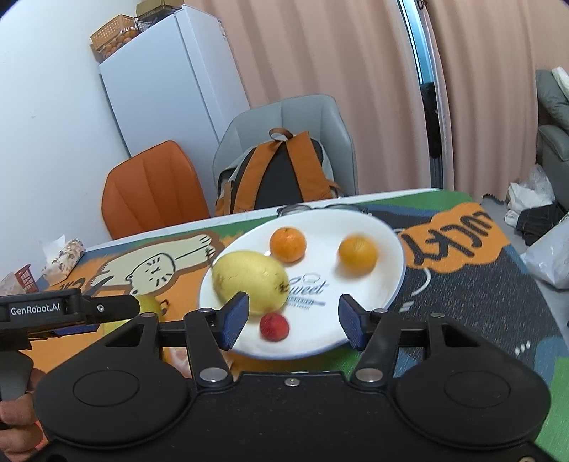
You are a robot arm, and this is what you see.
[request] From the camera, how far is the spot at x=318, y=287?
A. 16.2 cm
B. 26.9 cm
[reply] B
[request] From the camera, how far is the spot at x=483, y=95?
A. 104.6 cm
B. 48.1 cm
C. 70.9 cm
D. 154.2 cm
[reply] A
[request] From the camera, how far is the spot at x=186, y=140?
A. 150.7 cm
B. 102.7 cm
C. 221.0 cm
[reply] B
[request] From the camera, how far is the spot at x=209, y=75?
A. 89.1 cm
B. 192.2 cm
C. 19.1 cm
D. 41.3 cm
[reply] A
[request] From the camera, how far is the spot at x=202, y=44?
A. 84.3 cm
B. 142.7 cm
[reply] A
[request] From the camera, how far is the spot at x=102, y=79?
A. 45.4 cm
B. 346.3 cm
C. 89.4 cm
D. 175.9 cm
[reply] C
